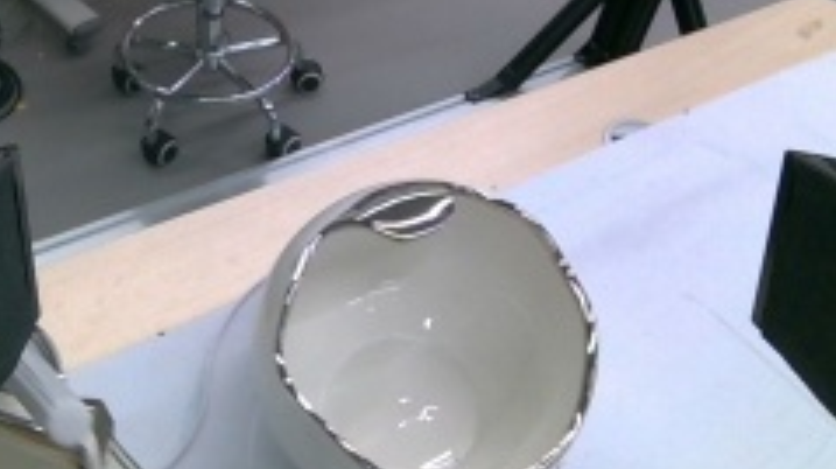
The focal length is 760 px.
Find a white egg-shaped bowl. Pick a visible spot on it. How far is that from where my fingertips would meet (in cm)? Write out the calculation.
Where the fingertips would meet: pixel (383, 186), depth ≈ 11.4 cm
White egg-shaped bowl: pixel (424, 355), depth ≈ 36.0 cm
Forward = object depth − fingertip depth = 36.0 − 11.4 = 24.6 cm
Right of the fingertips ≈ 4.1 cm
Down from the fingertips ≈ 9.6 cm
Straight-line distance = √(forward² + right² + down²) = √(24.6² + 4.1² + 9.6²) = 26.7 cm
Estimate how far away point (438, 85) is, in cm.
161.9
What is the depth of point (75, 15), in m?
1.578
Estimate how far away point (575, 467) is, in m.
0.348
